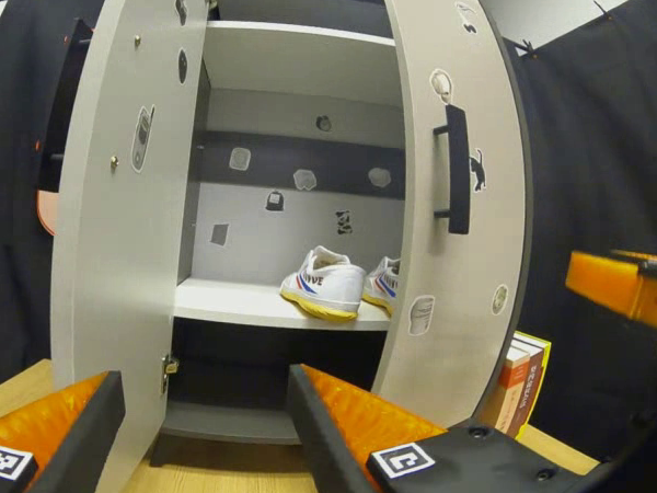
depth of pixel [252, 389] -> 56.7 cm
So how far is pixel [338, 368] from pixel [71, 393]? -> 67.8 cm
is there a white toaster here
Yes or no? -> no
